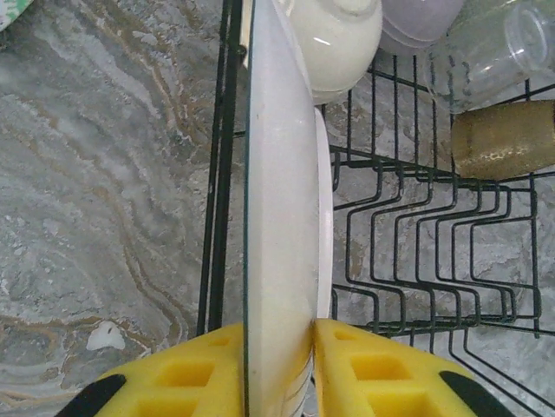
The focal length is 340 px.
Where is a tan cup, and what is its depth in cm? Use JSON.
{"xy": [503, 140], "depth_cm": 29.2}
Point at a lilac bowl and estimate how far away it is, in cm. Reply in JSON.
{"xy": [416, 21], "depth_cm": 27.0}
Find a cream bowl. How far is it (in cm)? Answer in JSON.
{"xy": [334, 36], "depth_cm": 20.9}
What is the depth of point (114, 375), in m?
0.064
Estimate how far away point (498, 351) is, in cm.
37.3
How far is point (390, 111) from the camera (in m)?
0.335
